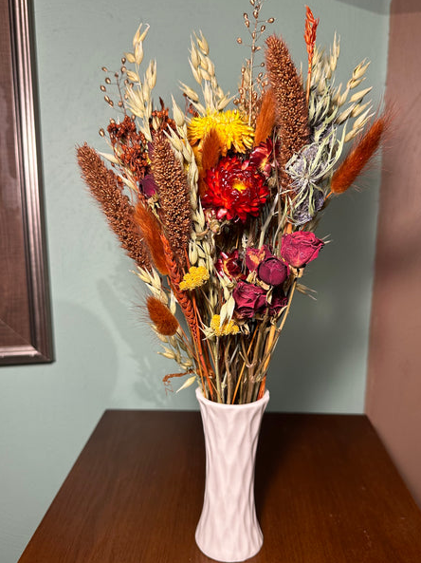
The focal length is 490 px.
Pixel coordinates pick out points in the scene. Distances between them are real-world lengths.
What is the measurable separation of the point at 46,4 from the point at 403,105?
2.43ft

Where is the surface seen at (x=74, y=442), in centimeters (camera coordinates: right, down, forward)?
(-33, 39, 117)

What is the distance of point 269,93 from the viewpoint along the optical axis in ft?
1.88

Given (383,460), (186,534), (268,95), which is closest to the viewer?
(268,95)

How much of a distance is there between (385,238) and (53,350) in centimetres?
78

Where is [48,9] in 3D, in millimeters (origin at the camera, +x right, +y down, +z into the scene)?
(-328, -550, 1003)

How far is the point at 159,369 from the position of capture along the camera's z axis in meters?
1.14

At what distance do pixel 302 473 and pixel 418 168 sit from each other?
61 centimetres

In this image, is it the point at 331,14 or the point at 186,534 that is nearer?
the point at 186,534

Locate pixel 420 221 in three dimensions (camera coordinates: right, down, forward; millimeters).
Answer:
(383, -109, 883)

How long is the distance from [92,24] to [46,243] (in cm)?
46

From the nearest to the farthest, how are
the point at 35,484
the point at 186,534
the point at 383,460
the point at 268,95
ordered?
the point at 268,95 → the point at 186,534 → the point at 383,460 → the point at 35,484

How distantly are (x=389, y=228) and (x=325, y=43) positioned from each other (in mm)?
401

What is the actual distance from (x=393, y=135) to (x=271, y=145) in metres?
0.47

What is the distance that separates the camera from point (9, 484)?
46.3 inches

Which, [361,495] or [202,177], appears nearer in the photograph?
[202,177]

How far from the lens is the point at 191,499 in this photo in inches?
32.9

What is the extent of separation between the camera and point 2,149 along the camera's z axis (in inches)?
40.2

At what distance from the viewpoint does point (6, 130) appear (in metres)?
1.02

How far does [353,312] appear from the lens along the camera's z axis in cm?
111

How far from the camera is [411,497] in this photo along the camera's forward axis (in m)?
0.83

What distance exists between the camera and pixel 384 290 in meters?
1.04
